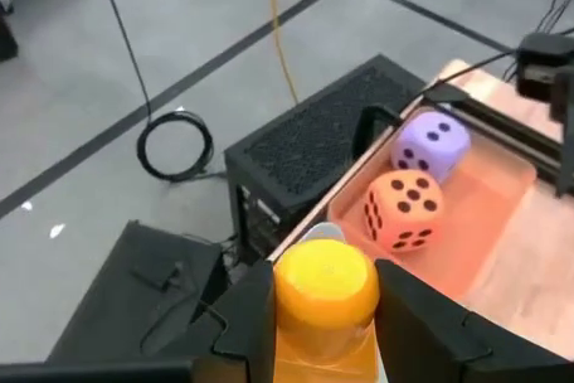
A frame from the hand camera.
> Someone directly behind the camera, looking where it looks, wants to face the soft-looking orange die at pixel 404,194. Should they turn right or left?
right
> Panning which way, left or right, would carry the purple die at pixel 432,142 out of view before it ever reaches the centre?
left
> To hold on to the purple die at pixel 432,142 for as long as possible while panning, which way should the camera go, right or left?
right
